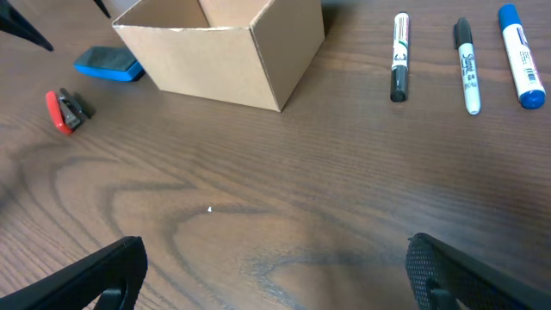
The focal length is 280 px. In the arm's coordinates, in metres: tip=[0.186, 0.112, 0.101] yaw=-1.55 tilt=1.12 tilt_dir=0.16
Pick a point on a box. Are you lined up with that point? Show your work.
Box: at (220, 50)
Where the gripper would land if lowered vertically: below the image
Offset right in the image ≈ -0.057 m
Offset up in the image ≈ 0.195 m
Image right, in the arm's axes = (cos(yaw), sin(yaw)) = (cos(-1.55), sin(-1.55)) = (0.021, -1.000)
Image up, in the arm's axes = (-sin(yaw), cos(yaw)) = (1.000, 0.021)
Move = offset right × image right + offset up × image up = -0.057 × (0.021, -1.000) + 0.195 × (1.000, 0.021) = (0.194, 0.061) m
Target = tip + move = (0.186, 0.112) + (0.194, 0.061) = (0.380, 0.173) m
Length of the move = √(0.194² + 0.061²) = 0.203 m
Lined up (within 0.02 m)? 0.203 ≥ 0.02, so no
